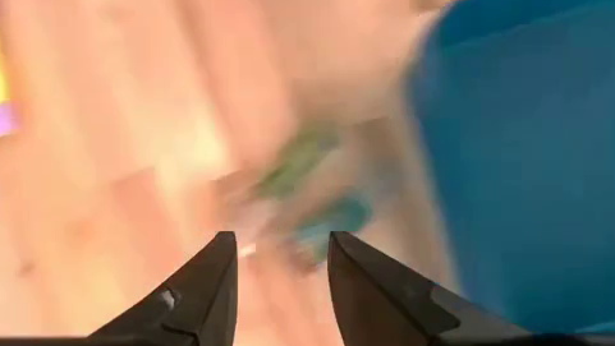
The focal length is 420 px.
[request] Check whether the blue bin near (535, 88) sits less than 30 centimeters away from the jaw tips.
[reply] yes
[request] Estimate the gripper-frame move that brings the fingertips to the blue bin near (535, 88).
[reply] right: 13.5 centimeters, up: 2.6 centimeters and forward: 12.3 centimeters
